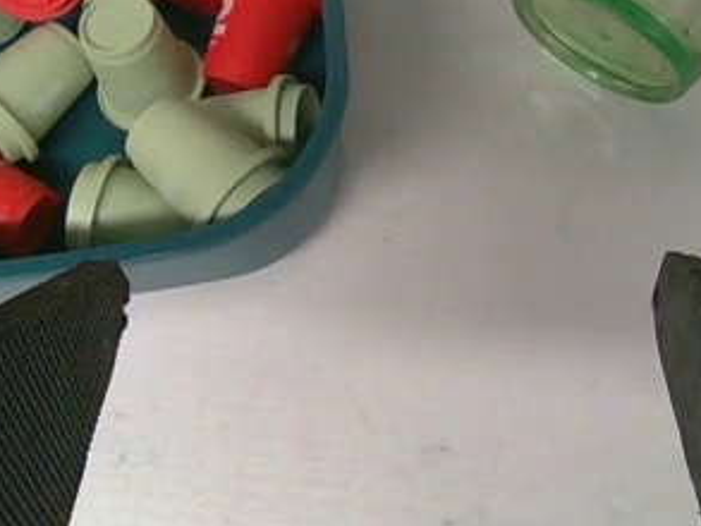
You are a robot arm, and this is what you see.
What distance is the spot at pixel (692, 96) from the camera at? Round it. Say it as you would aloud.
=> Thirty centimetres
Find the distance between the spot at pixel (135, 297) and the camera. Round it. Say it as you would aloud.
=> Thirty-one centimetres
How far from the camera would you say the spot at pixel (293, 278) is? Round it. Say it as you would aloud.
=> Thirty centimetres
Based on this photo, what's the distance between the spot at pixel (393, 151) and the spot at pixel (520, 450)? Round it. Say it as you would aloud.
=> Ten centimetres
